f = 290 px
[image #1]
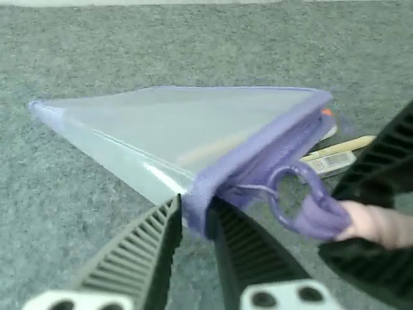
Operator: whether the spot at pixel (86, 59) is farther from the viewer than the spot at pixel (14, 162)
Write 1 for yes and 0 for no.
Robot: 1
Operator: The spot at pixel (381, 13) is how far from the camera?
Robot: 0.500 m.
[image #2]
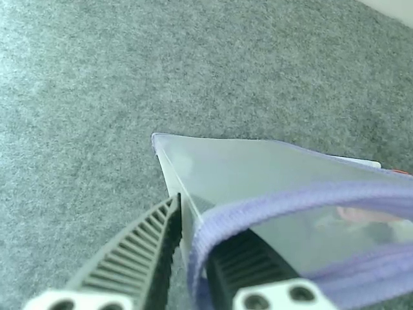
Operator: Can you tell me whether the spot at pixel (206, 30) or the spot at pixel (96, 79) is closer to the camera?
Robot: The spot at pixel (96, 79).
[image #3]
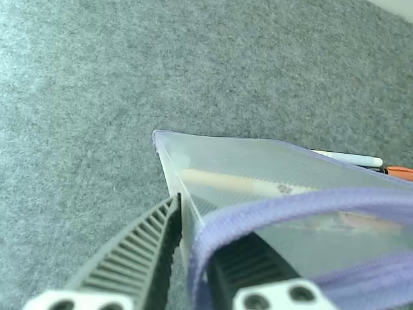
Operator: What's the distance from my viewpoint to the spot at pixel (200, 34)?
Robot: 0.333 m.
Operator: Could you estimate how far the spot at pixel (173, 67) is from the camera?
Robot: 0.314 m.
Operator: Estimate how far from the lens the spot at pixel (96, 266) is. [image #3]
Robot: 0.088 m.
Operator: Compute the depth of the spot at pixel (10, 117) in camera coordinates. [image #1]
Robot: 0.284 m.
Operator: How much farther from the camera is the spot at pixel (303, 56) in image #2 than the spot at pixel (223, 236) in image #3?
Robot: 0.265 m.
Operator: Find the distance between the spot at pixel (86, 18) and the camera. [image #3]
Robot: 0.305 m.
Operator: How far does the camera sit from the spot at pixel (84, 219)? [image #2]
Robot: 0.255 m.
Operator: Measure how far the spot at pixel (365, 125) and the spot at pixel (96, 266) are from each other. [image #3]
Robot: 0.357 m.
